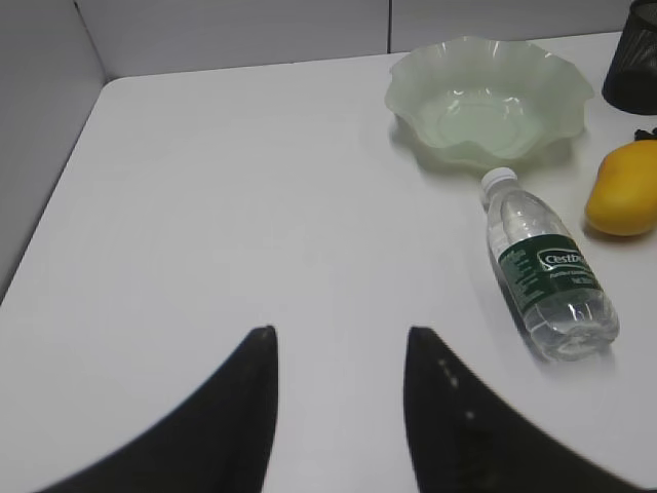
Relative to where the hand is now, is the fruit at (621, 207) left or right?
right

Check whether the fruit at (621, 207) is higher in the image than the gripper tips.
yes

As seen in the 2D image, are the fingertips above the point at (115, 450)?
yes

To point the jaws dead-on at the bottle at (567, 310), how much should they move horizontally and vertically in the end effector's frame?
155mm to the right; 98mm down

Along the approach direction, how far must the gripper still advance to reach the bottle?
199mm

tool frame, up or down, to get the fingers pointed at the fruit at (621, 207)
down

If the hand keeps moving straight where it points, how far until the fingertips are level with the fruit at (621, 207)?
303mm

